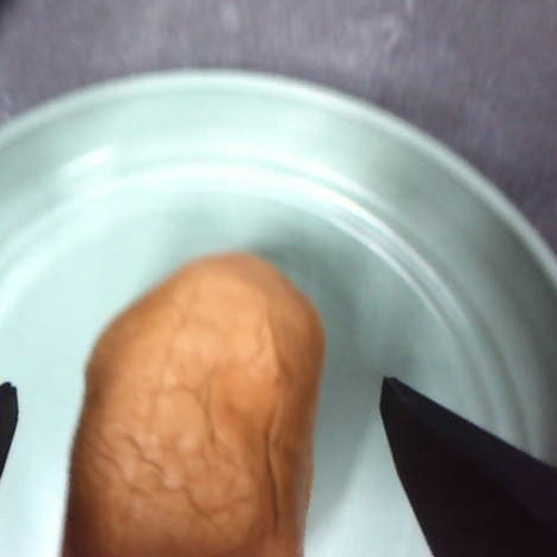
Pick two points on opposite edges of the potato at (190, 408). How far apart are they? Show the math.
Physical span ≈ 4.6 cm
Endpoints: (84, 398), (313, 421)
Apparent span = √((313 - 84)² + (421 - 398)²) = 230 px
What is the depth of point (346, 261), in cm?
15.0
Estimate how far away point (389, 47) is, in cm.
16.3
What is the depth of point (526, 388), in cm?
13.2
